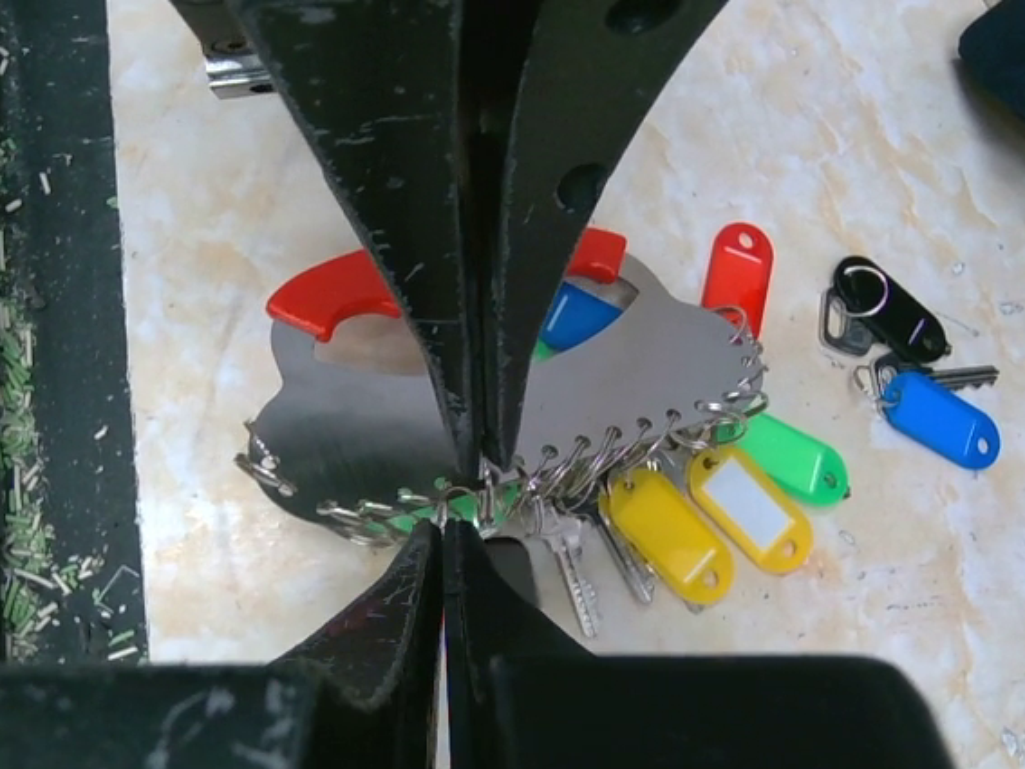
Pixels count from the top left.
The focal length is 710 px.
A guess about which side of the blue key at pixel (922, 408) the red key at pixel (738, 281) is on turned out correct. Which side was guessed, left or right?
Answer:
left
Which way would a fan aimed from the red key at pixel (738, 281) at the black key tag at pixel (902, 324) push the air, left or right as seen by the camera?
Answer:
right
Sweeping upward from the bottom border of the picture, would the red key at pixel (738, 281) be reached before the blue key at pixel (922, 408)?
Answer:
no
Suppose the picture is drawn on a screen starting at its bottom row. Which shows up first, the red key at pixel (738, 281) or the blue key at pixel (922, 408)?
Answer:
the blue key
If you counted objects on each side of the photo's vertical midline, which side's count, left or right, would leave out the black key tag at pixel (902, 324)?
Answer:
left
